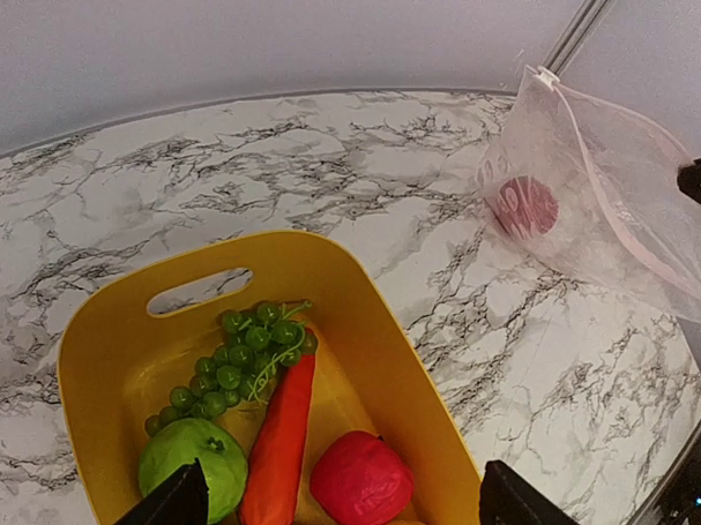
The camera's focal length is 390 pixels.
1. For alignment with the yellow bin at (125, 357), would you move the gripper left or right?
Left for the yellow bin at (125, 357).
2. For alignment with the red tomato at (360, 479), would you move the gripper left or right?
Right for the red tomato at (360, 479).
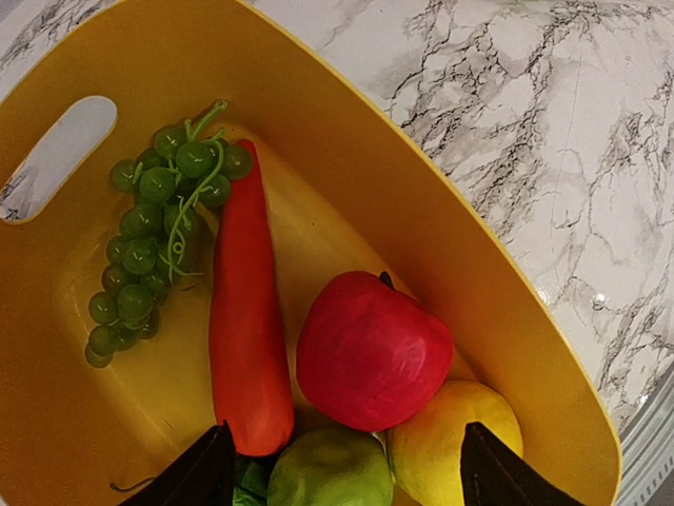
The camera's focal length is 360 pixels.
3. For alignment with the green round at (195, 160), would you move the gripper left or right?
Left for the green round at (195, 160).
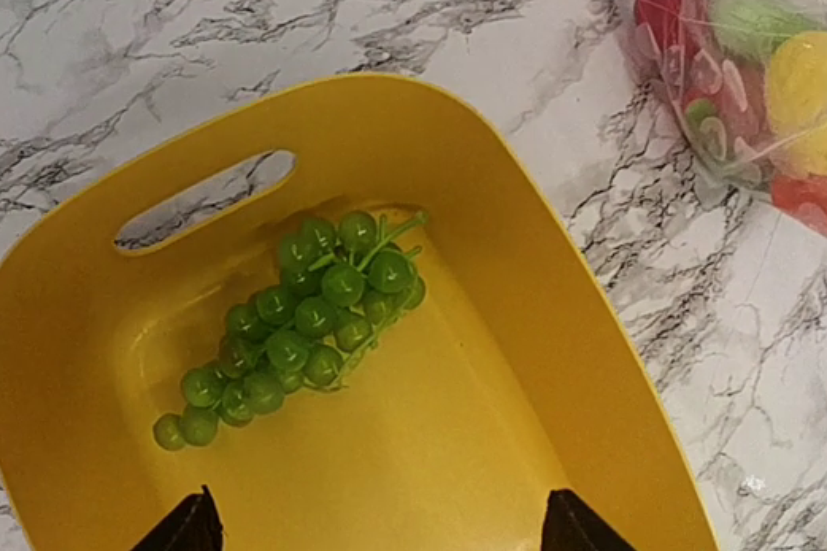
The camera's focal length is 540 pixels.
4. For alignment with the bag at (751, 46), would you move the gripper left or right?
Right for the bag at (751, 46).
